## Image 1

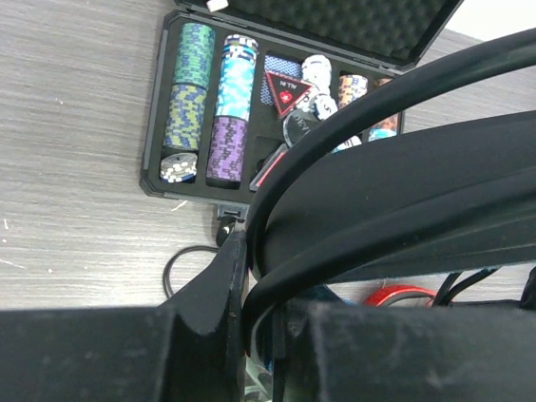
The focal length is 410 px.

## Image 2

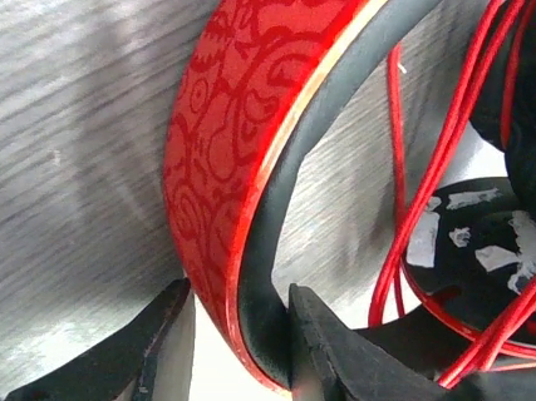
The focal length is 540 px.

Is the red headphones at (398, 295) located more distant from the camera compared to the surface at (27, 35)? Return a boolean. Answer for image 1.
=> true
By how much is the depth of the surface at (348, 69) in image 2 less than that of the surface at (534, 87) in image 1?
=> 65.7 centimetres
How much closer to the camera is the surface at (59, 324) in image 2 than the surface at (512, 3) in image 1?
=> 50.0 centimetres
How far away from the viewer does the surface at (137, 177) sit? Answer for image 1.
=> around 48.4 centimetres
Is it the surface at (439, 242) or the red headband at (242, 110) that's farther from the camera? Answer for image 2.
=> the surface at (439, 242)
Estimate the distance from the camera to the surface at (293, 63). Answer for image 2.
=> around 8.6 centimetres
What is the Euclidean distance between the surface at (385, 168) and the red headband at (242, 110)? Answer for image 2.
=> around 11.0 centimetres
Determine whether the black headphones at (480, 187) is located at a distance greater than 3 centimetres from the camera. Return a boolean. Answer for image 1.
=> true
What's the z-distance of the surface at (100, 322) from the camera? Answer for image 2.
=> around 13.2 centimetres
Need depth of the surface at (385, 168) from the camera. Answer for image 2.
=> around 19.2 centimetres
